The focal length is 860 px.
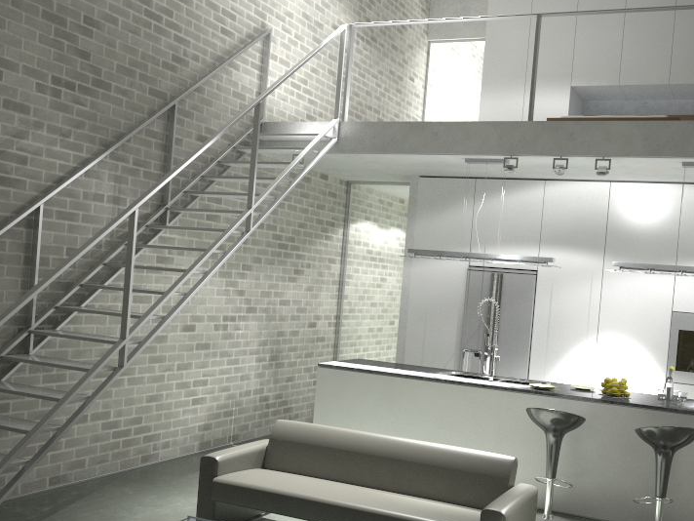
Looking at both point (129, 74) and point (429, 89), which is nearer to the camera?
point (129, 74)

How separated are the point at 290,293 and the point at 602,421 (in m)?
4.03

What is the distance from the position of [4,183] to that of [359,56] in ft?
19.1

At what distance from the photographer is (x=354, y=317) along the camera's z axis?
35.0 ft

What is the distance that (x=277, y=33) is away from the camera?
9119 millimetres

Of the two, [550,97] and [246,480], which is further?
[550,97]

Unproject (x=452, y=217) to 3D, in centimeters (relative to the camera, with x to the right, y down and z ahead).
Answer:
(116, -48, 951)

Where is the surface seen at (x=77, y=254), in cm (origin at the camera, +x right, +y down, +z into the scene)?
(-167, -4, 541)

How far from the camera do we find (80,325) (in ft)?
22.2

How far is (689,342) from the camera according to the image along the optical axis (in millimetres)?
8370

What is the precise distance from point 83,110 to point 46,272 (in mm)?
1269

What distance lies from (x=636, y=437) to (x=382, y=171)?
4.19 meters

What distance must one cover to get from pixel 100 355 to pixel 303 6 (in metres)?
4.63

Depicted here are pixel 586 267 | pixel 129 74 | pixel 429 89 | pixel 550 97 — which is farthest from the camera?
pixel 429 89

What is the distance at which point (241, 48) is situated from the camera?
849 centimetres

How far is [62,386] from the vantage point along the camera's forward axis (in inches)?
261

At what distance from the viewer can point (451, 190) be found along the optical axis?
31.3ft

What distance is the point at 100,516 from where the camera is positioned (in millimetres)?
5957

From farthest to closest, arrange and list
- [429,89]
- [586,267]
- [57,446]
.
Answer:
[429,89], [586,267], [57,446]

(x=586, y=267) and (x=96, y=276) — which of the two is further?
(x=586, y=267)

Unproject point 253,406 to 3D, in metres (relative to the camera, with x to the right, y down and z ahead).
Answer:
(-0.99, 1.55, 9.14)

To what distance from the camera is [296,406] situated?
9989mm

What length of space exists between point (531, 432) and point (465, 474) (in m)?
1.71
